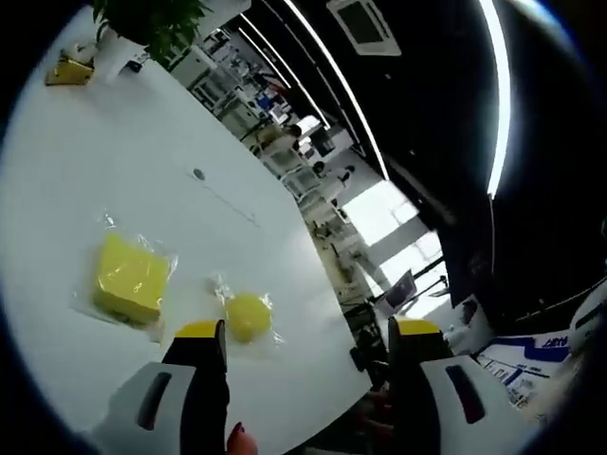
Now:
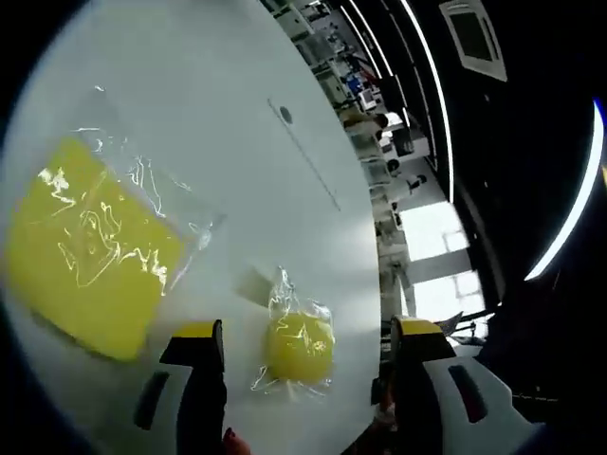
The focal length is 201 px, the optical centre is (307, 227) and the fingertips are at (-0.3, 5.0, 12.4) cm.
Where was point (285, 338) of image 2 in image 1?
[239, 317]
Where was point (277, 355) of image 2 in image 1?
[236, 328]
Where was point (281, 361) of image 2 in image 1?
[240, 331]
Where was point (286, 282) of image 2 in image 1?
[222, 279]
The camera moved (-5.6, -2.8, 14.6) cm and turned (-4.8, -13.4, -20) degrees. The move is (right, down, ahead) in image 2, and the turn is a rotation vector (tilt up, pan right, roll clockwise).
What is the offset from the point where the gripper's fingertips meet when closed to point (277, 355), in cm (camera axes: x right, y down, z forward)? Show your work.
In image 1: (236, 328)
Lens distortion: too large to triangulate
Estimated depth ≈ 15.5 cm
Right of the camera ≈ -2.8 cm
Down from the camera ≈ 11.7 cm
Offset = (right, down, depth) − fingertips = (-2.8, 11.7, 15.5) − (-0.3, 5.0, 12.4) = (-2.5, 6.7, 3.1) cm
Would the fingertips close on that exact spot? no
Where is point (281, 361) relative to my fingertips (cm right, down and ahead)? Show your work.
In image 1: (240, 331)
Lens distortion: too large to triangulate
Estimated depth ≈ 15.2 cm
Right of the camera ≈ -2.4 cm
Down from the camera ≈ 12.1 cm
Offset = (right, down, depth) − fingertips = (-2.4, 12.1, 15.2) − (-0.3, 5.0, 12.4) = (-2.1, 7.1, 2.8) cm
Would the fingertips close on that exact spot? no
